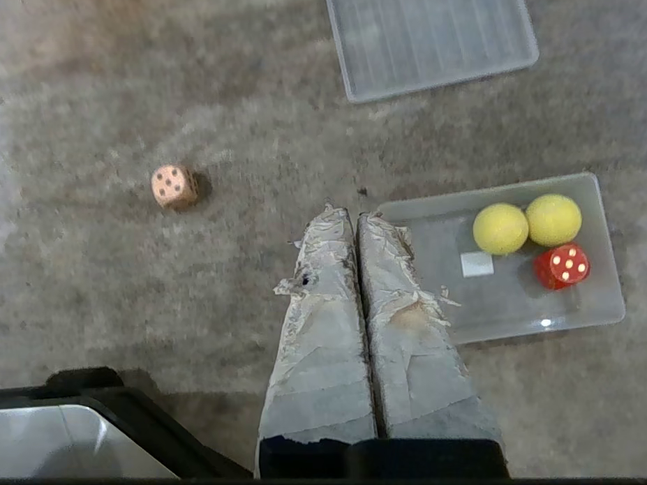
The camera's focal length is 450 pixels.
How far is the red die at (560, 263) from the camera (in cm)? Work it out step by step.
Actual span: about 4.8 cm
Edge pixels: (554, 248), (569, 285)
Span in the image = sqrt((569 - 554)^2 + (285 - 248)^2) = 40 px
Depth = focal length * actual span / span in the image = 450 * 4.8 / 40 = 54.0 cm
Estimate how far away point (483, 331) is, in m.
0.593
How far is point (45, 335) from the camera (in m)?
0.649
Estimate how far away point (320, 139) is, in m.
0.642
